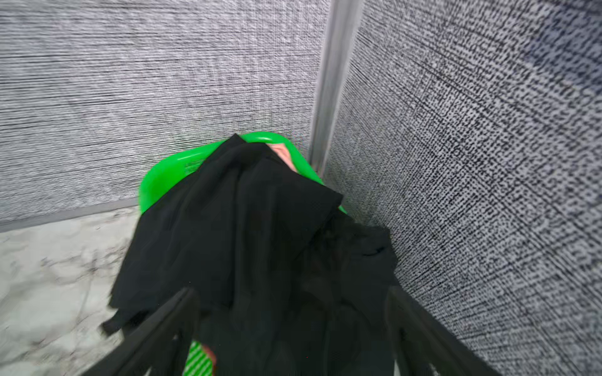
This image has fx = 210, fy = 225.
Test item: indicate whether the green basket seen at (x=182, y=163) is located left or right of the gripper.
Left.
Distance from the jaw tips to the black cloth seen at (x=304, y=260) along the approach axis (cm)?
Roughly 13.1 cm.
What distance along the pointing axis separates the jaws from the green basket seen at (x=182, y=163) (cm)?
Roughly 27.0 cm.
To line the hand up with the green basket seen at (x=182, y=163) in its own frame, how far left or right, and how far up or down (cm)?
Left 19.1 cm and down 4.4 cm.
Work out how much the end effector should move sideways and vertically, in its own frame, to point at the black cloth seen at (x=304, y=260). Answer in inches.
Right 0.4 in and down 4.3 in.
